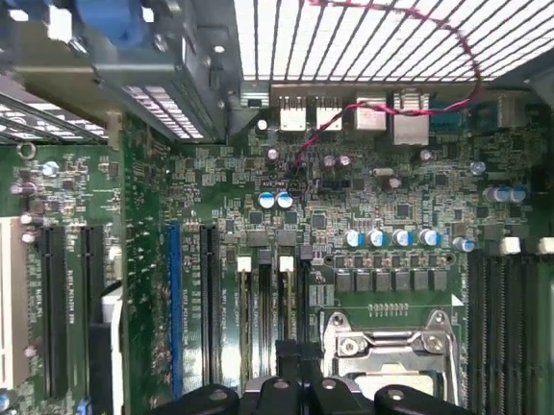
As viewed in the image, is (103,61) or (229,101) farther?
(229,101)

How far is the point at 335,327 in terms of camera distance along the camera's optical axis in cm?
20.4

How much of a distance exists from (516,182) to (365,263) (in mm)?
95

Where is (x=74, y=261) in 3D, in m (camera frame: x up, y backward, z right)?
(-0.029, -0.199, -0.107)

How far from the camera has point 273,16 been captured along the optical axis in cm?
10.7

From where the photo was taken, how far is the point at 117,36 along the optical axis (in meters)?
0.087

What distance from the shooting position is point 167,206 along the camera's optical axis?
19.0 cm

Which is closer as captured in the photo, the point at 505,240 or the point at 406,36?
the point at 406,36

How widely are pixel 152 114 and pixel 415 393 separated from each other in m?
0.126

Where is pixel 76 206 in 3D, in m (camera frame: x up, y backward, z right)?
(0.001, -0.199, -0.106)

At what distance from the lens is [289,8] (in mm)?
102

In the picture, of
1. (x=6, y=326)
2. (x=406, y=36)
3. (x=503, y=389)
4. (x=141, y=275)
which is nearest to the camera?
(x=406, y=36)

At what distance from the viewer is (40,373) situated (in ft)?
0.652

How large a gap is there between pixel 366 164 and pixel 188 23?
0.133m

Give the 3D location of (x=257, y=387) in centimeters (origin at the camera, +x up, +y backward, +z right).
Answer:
(-5.4, -11.4, -0.6)

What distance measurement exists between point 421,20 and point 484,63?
0.053 m

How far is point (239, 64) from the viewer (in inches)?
5.75

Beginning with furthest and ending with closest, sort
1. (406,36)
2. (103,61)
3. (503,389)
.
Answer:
1. (503,389)
2. (406,36)
3. (103,61)

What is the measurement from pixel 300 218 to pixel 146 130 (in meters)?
0.091

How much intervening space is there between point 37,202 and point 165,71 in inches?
5.65

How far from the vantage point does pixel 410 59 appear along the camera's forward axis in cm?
14.3

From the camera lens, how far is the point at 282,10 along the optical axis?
104mm
